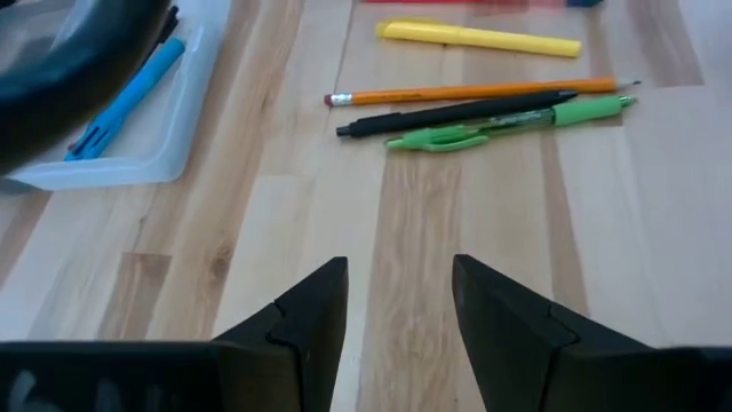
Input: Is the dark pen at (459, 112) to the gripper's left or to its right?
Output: Right
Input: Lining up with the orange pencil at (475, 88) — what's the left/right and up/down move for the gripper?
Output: Right 2.2 inches; up 1.9 inches
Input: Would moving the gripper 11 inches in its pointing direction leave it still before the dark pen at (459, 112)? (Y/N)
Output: N
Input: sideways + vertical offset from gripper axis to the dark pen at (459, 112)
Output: Right 1.8 inches; up 1.3 inches
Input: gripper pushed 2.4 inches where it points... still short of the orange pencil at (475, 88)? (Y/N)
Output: Y
